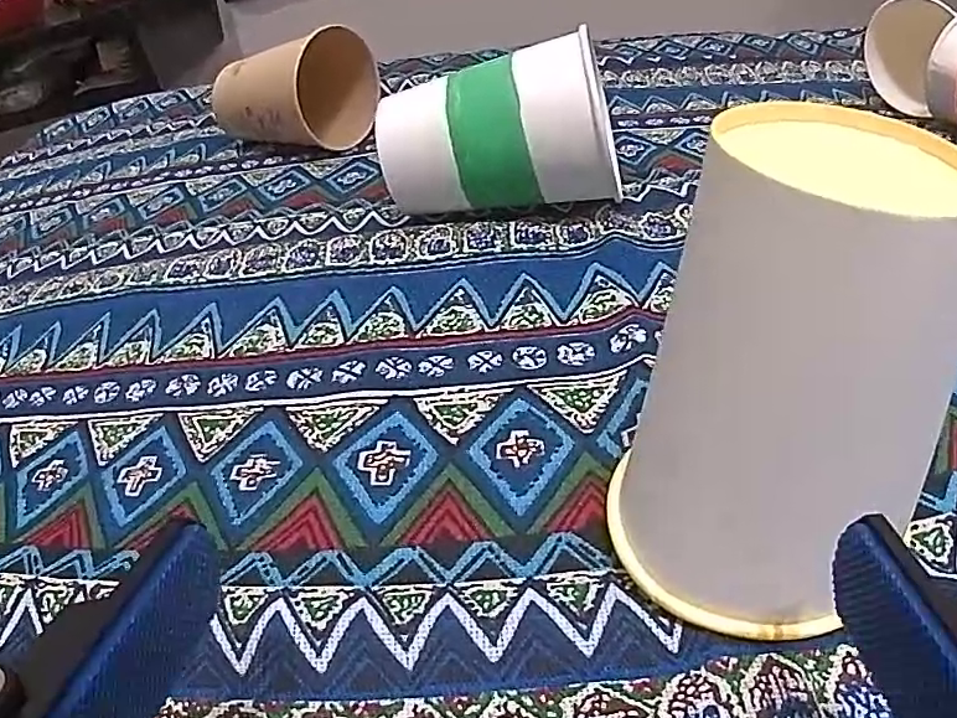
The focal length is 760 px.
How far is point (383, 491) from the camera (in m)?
0.192
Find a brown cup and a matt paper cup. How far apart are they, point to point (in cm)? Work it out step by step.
Brown cup: pixel (335, 97), depth ≈ 43.4 cm
Matt paper cup: pixel (513, 130), depth ≈ 28.3 cm
Gap in the image plane ≈ 12.3 cm
Depth gap = 43.4 − 28.3 = 15.1 cm
Total distance = √(gap in the image plane² + depth gap²) = √(12.3² + 15.1²) = 19.5 cm
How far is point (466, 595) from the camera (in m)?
0.159
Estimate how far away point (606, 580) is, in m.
0.160
